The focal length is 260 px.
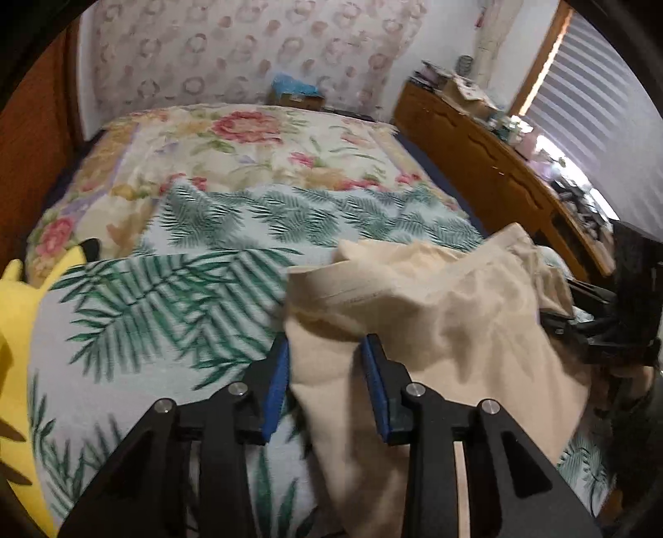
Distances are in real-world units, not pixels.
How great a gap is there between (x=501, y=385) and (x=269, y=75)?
181.0 cm

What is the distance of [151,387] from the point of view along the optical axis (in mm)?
91

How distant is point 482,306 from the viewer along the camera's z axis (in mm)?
132

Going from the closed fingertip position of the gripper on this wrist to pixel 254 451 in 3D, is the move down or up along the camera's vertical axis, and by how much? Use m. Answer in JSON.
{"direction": "down", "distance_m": 0.042}

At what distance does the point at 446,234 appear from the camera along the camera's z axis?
0.559 meters

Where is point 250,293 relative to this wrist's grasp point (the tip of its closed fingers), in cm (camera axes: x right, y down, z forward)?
(-4.3, -2.4, 0.6)

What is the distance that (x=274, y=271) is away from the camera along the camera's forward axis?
0.150m

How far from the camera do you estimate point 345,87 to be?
1.438 metres

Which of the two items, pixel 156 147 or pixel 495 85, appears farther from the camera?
pixel 495 85

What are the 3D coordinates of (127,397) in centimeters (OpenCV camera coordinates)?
(-9.7, 5.9, 8.3)

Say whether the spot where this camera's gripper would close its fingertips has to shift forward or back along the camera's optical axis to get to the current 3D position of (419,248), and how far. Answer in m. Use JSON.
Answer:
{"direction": "forward", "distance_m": 0.047}

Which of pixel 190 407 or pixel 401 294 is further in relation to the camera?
pixel 401 294

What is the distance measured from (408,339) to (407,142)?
127.3cm

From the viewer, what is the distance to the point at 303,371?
4.32 inches

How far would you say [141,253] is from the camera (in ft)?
1.192

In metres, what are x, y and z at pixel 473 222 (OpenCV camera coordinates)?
(0.515, -0.189, 0.798)

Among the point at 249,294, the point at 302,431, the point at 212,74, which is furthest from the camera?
the point at 212,74

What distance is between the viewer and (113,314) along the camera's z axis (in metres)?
0.103

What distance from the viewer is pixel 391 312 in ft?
0.375

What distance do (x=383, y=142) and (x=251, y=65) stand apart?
1027mm

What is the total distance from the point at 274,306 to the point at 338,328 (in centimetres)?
3.9

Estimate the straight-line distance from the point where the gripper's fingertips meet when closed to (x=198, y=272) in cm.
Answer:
8.4

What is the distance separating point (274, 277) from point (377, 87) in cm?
195.3

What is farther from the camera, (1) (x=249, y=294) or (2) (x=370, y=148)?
(2) (x=370, y=148)

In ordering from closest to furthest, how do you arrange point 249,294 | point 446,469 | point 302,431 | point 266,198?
point 446,469 → point 302,431 → point 249,294 → point 266,198

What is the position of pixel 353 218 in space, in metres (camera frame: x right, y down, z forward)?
(0.055, -0.128, 0.573)

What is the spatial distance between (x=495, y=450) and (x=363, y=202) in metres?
0.627
